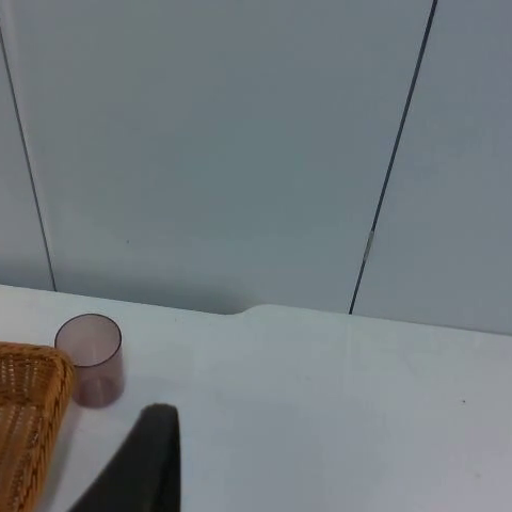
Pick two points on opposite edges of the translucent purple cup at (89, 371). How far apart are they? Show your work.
Actual size: about 10.1 cm
Opposite edges: (86, 314), (92, 406)
Size in the image = sqrt((92 - 86)^2 + (406 - 314)^2) = 92 px
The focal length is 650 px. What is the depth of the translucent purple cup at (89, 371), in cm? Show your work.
Depth = focal length * actual size / size in the image = 650 * 10.1 / 92 = 71.4 cm
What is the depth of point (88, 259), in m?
0.855
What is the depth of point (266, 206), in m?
0.742
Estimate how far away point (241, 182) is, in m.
0.722
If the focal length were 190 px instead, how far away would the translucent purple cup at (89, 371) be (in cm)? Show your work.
Depth = focal length * actual size / size in the image = 190 * 10.1 / 92 = 20.9 cm
